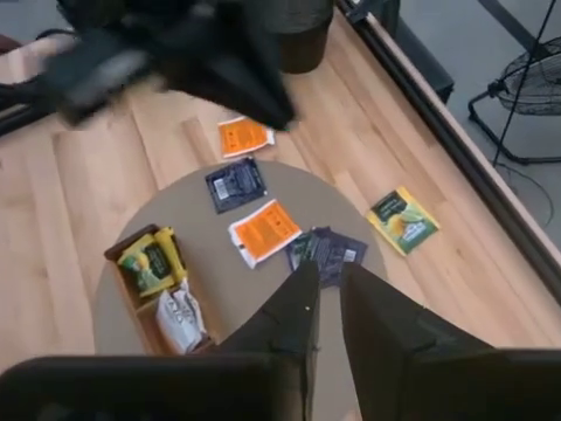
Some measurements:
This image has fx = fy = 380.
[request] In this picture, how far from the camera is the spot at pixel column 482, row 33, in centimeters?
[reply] ~160.2 cm
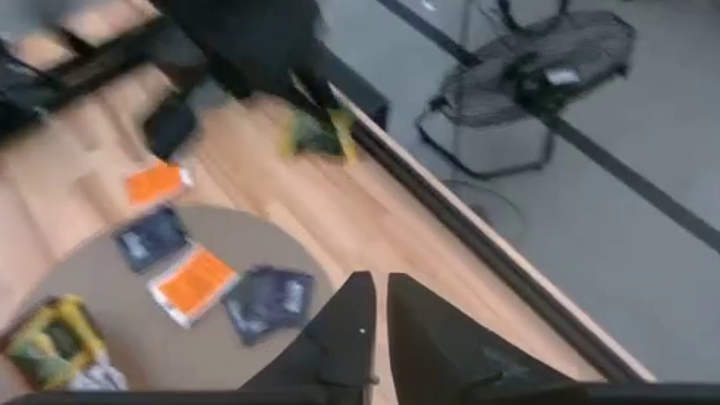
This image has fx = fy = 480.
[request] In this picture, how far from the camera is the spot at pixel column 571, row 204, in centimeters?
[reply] ~157.0 cm
